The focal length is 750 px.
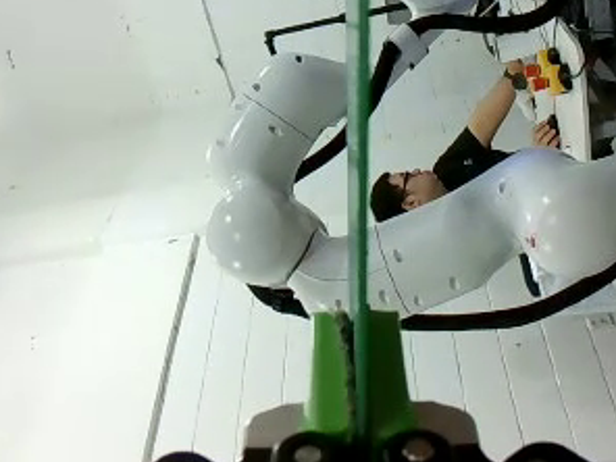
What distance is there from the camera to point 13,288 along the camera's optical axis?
4.09 metres

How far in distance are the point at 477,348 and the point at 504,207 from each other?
2.51 metres

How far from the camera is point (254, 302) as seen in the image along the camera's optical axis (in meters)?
3.70

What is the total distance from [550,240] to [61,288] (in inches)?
144.98

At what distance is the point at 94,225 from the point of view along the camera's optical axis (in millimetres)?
4443

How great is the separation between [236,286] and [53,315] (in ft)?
3.34

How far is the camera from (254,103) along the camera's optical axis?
2.773 feet

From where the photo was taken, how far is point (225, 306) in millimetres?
3698

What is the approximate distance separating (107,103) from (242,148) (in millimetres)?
4835

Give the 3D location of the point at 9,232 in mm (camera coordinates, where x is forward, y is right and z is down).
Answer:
(4547, -1918, 37)

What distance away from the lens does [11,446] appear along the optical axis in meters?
3.17

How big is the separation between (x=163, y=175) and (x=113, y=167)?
1.407 feet

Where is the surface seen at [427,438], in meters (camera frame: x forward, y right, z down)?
(0.114, 0.019, 0.033)

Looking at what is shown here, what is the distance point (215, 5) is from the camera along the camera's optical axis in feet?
16.05

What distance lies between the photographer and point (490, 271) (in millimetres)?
807

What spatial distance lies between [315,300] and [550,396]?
2370 mm

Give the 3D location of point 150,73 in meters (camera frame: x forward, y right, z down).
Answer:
(5.230, -1.143, -1.119)

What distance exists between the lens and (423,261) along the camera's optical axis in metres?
0.78
